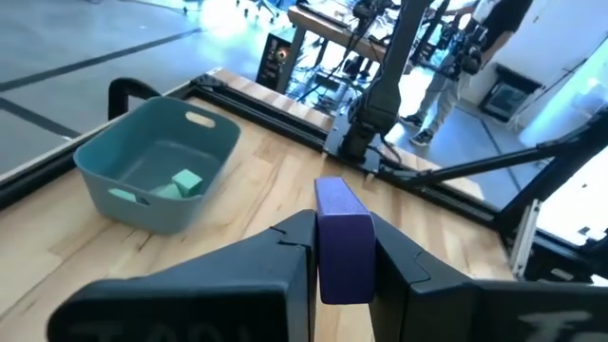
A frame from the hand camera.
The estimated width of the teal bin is 6.3 inches.
